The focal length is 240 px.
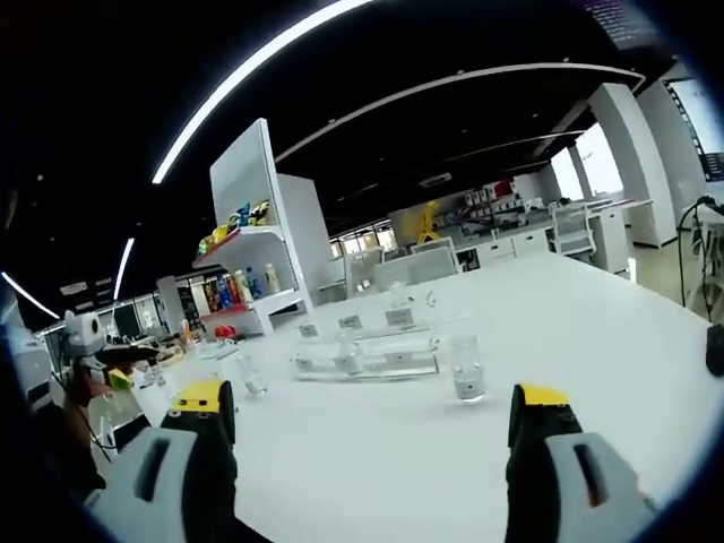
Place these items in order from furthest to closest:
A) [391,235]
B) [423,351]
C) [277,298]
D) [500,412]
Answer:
[391,235] > [277,298] > [423,351] > [500,412]

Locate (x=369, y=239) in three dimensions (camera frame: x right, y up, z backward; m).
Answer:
(-0.067, 0.767, -5.419)

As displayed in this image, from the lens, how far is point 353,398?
36.6 cm

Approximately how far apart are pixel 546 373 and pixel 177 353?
149.1 centimetres

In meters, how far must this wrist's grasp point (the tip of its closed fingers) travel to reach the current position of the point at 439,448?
0.174

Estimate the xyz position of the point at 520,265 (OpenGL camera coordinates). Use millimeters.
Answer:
(650, 33, -902)

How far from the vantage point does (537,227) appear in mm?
2359

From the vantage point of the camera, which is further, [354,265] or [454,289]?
[354,265]

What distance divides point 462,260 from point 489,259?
1.226 feet

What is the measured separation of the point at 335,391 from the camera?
404 mm

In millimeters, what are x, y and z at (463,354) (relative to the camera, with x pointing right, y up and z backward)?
(113, -102, -271)

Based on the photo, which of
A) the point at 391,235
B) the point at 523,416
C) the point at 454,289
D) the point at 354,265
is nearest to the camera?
the point at 523,416

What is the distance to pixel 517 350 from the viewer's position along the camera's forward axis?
0.341m

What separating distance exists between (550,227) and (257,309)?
278.0 cm

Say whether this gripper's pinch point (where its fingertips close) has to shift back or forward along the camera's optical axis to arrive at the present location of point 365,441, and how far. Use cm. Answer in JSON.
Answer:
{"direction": "forward", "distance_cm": 12.4}

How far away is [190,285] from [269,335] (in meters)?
7.368

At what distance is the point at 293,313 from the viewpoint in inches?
57.06

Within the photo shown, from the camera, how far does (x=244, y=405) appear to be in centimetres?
40.0

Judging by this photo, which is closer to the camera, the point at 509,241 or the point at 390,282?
the point at 390,282

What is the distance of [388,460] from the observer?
8.19 inches

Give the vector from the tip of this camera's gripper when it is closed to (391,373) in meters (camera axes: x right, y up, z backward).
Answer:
(0.024, -0.127, -0.276)

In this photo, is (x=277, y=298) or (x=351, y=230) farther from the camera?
(x=351, y=230)

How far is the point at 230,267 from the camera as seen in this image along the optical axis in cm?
147.3

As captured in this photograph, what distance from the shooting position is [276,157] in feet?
9.983

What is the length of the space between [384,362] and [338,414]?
0.128 m

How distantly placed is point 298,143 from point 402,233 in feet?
10.344

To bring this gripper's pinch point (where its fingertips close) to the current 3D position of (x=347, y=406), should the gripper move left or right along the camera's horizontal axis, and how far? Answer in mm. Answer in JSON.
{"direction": "left", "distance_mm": 51}
